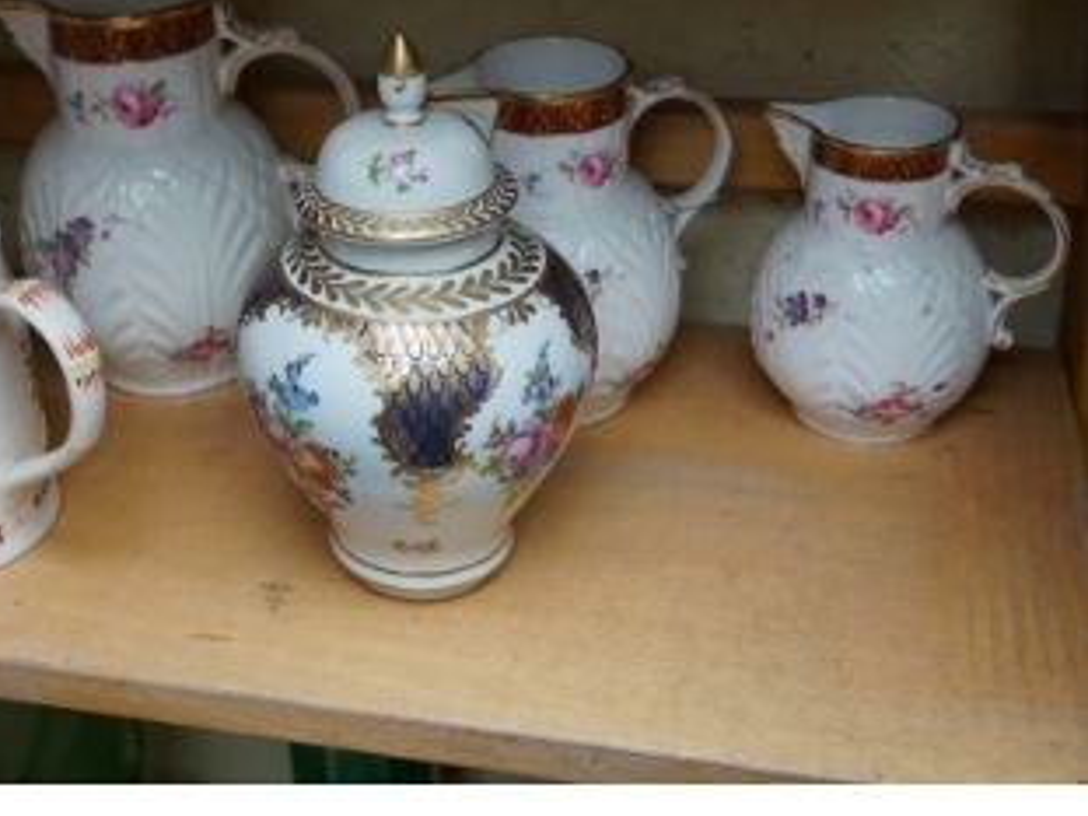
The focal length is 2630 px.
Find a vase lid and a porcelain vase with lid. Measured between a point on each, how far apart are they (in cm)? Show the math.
Vase lid: pixel (404, 169), depth ≈ 83.6 cm
Porcelain vase with lid: pixel (414, 348), depth ≈ 83.2 cm
Offset in the image plane ≈ 5.7 cm
Depth offset = 83.6 - 83.2 = 0.4 cm
Distance = √(offset in the image plane² + depth offset²) = √(5.7² + 0.4²) = 5.7 cm
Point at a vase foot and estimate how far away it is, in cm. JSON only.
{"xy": [425, 579], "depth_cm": 88.1}
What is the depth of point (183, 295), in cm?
97.1
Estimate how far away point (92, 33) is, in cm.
94.3
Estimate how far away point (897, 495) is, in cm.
93.0
